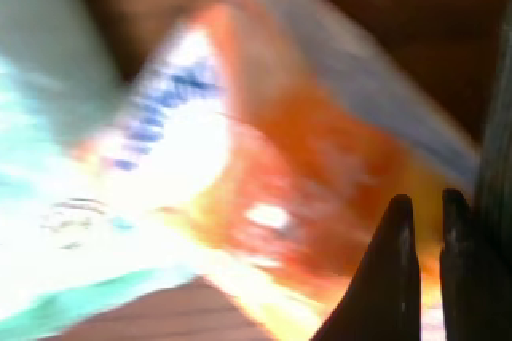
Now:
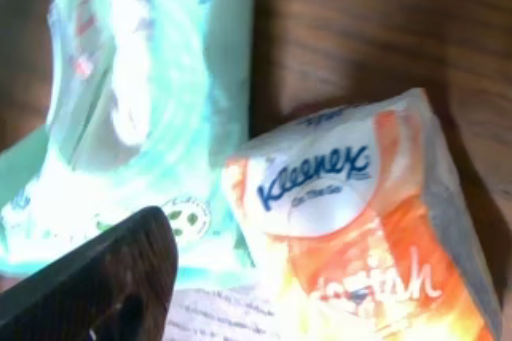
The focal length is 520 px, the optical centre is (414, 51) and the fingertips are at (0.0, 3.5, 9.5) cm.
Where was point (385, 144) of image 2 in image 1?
[221, 41]
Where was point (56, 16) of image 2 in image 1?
out of view
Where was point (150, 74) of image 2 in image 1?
out of view
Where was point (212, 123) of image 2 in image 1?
[50, 112]
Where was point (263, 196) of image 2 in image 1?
[127, 168]
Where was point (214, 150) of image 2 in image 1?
[69, 140]
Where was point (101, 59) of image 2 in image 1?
out of view
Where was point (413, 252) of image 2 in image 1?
[324, 148]
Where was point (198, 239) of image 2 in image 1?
[109, 241]
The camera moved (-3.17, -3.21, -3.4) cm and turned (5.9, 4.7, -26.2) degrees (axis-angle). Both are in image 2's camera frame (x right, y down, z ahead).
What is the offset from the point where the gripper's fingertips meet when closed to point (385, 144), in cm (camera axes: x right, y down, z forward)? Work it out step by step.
In image 1: (221, 41)
Lens distortion: small
Corrected for the turn = (221, 41) rotated by (-5.9, -4.7, 26.2) degrees = (187, -3)
Shift in x = 187 - 385 = -198 px
Pixels from centre = 187 - 414 = -227 px
Depth = (focal length · move right - pixels from centre · move ahead) / shift = (520 · (-3.17) - (-227) · (-3.4)) / (-198) = (-1648.4 - 771.8) / (-198) = -2420.2 / (-198) = 12.2 cm
Right of the camera = (x - centre x) · depth / focal length = (385 - 414) · 12.2 / 520 = -0.7 cm
Down from the camera = (y - centre y) · depth / focal length = (144 - 51) · 12.2 / 520 = 2.2 cm
Offset = (right, down, depth) - fingertips = (-0.7, 2.2, 12.2) - (0.0, 3.5, 9.5) = (-0.7, -1.3, 2.7) cm
Between the fingers? no
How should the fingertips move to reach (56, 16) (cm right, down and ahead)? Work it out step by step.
In image 1: out of view, so can't triangulate
Depth by eye ≈ 12.3 cm
Right of the camera = (x - centre x) · depth / focal length = (56 - 414) · 12.3 / 520 = -8.5 cm
Down from the camera = (y - centre y) · depth / focal length = (16 - 51) · 12.3 / 520 = -0.8 cm
Offset = (right, down, depth) - fingertips = (-8.5, -0.8, 12.3) - (0.0, 3.5, 9.5) = (-8.5, -4.3, 2.8) cm
Between the fingers? no
